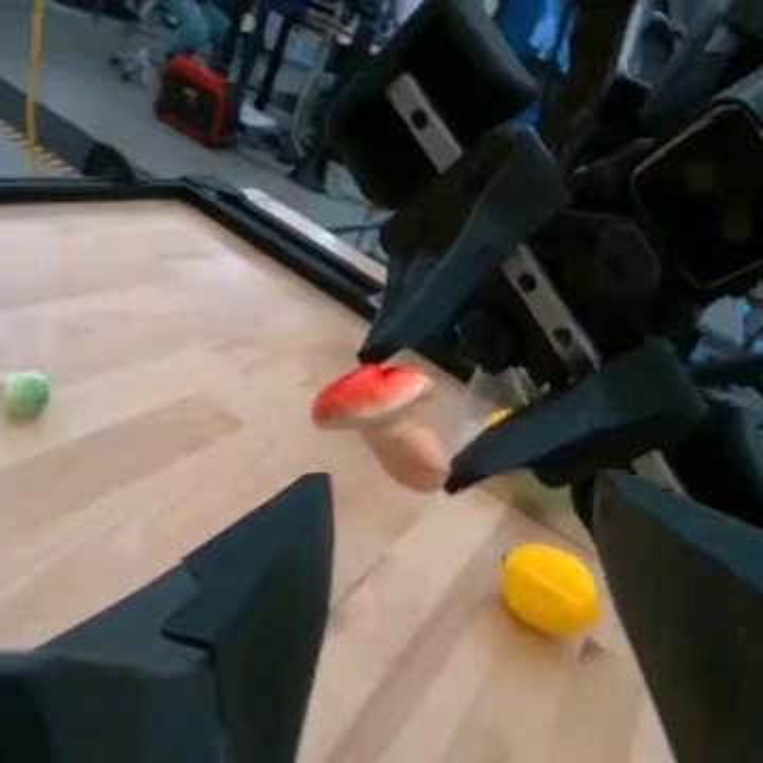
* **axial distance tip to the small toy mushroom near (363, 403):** 4.1 cm
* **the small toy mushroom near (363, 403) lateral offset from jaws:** 1.7 cm to the left
